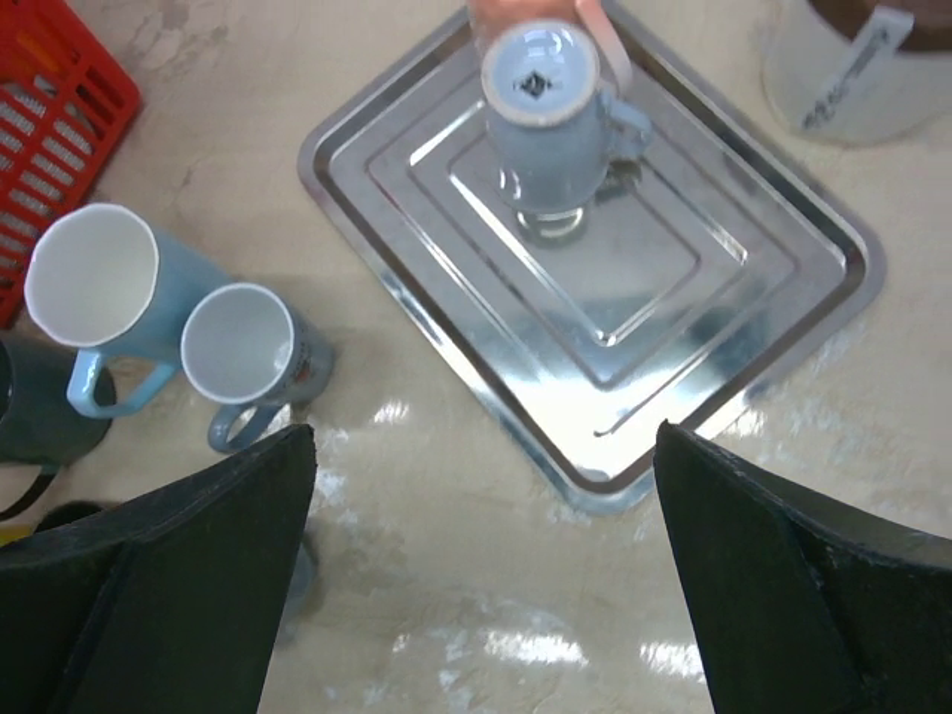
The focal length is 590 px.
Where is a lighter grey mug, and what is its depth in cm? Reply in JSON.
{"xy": [557, 125], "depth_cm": 32.7}
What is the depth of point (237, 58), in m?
0.466
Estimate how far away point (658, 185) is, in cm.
40.0
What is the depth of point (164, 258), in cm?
31.7
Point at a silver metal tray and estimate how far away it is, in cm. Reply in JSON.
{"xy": [652, 308], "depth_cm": 38.5}
